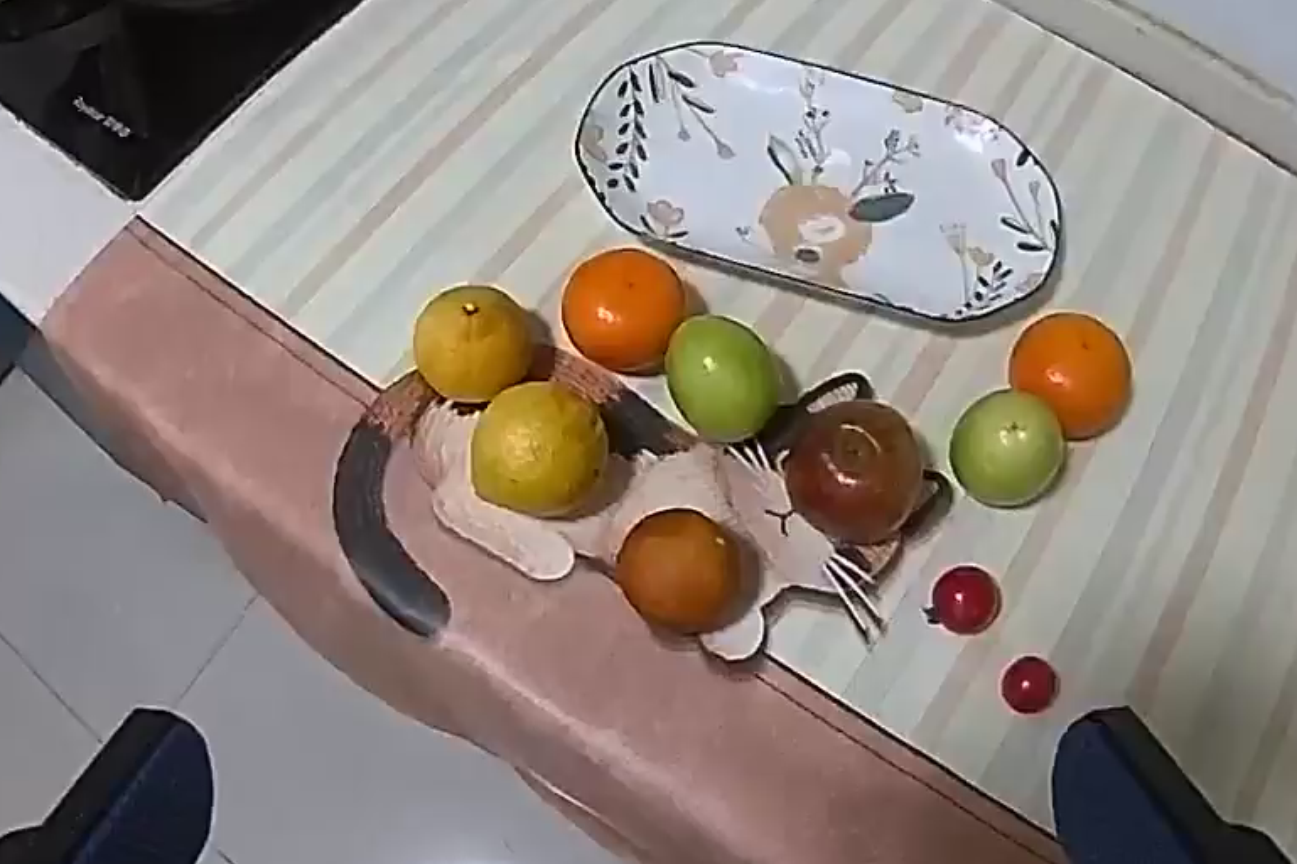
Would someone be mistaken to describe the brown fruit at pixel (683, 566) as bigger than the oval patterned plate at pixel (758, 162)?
Yes.
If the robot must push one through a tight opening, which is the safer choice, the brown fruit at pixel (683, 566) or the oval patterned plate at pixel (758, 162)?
The brown fruit.
